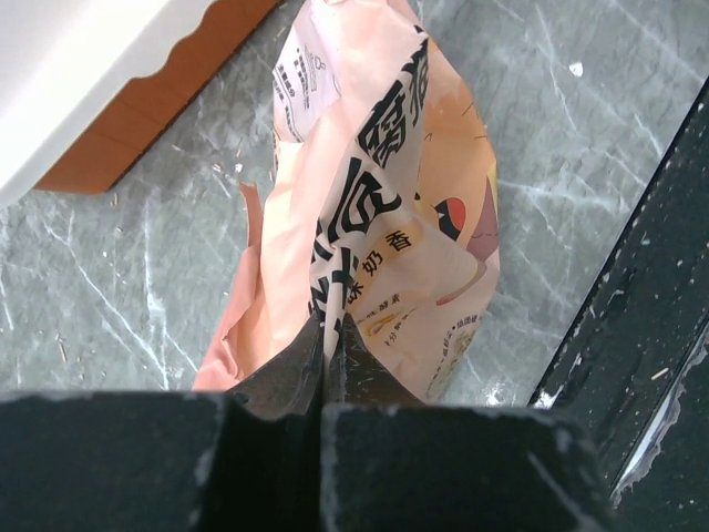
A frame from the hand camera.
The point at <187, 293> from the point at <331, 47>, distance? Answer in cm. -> 22.4cm
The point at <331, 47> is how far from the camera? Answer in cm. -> 15.8cm
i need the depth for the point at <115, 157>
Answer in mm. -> 311mm
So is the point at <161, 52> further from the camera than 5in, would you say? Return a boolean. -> True
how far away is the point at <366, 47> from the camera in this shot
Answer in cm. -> 14.8cm
